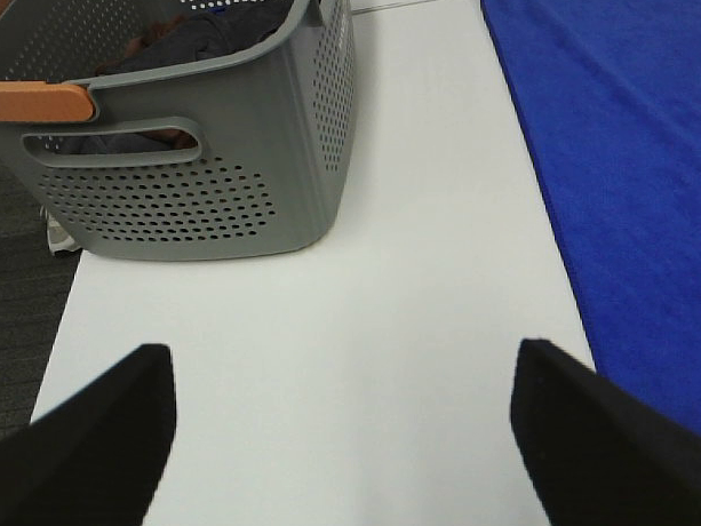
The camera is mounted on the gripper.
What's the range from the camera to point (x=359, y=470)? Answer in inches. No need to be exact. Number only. 14
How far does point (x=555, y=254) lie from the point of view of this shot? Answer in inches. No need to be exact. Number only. 17
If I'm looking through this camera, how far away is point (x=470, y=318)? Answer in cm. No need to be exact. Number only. 41
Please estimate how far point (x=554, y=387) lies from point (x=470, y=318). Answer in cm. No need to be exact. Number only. 32
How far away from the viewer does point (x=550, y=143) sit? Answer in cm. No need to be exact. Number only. 50
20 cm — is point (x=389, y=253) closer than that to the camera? No
